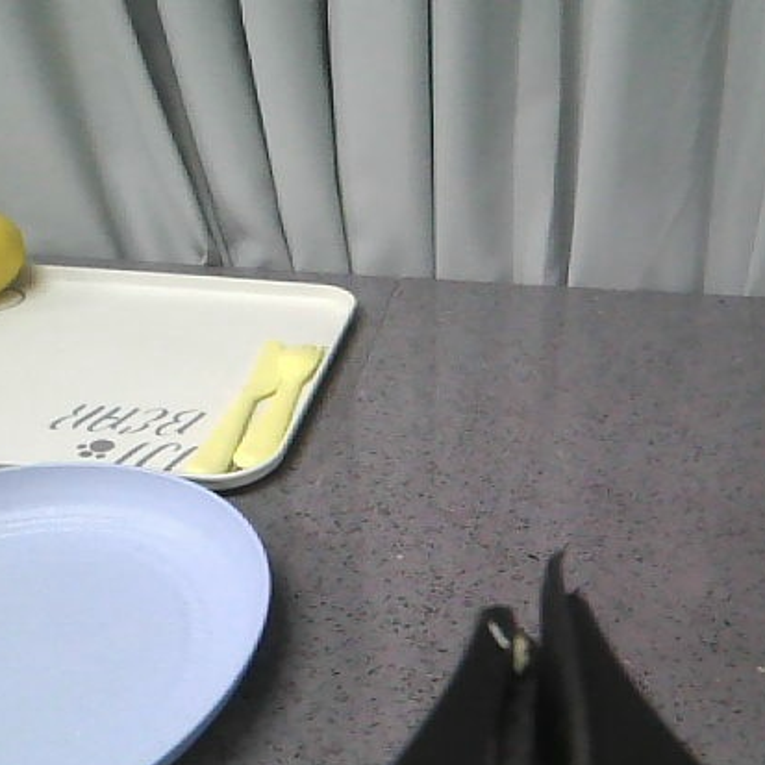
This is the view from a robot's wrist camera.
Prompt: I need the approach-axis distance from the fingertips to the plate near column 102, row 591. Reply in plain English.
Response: Along the gripper's pointing direction, the plate near column 102, row 591 lies ahead of the fingertips by 10.8 inches.

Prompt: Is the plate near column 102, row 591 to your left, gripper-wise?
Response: yes

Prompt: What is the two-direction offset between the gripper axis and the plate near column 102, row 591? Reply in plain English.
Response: To line the gripper up with the plate near column 102, row 591 in its own frame, it should move 7.8 inches to the left and 6.0 inches down.

